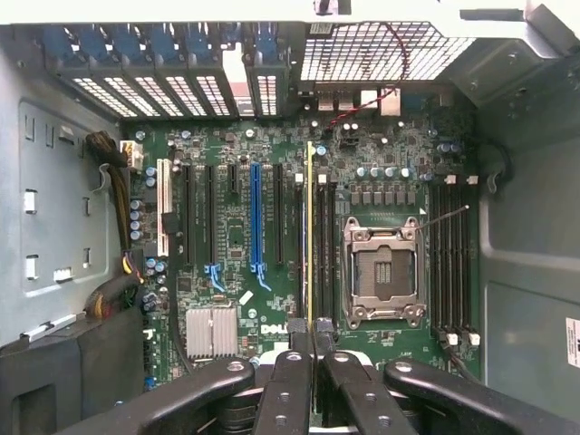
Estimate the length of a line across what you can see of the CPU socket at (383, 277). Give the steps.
True span ~ 8.3 cm
Edge pixels: (382, 228), (384, 319)
Span in pixels = sqrt((384 - 382)**2 + (319 - 228)**2) = 91 px
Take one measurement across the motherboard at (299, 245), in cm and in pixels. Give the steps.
True span ~ 30.8 cm
Edge pixels: (144, 256), (476, 233)
Span in pixels = sqrt((476 - 144)**2 + (256 - 233)**2) = 333 px
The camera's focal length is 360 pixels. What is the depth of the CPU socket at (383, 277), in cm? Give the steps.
Distance = focal length * true span / span in pixels = 360 * 8.3 / 91 = 32.8 cm
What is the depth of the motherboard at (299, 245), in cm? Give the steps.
Distance = focal length * true span / span in pixels = 360 * 30.8 / 333 = 33.3 cm
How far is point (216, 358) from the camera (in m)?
0.32
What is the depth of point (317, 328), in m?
0.15
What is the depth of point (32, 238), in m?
0.21
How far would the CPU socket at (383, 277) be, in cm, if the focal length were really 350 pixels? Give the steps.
Distance = focal length * true span / span in pixels = 350 * 8.3 / 91 = 31.9 cm
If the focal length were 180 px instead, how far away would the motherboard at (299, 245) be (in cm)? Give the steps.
Distance = focal length * true span / span in pixels = 180 * 30.8 / 333 = 16.6 cm
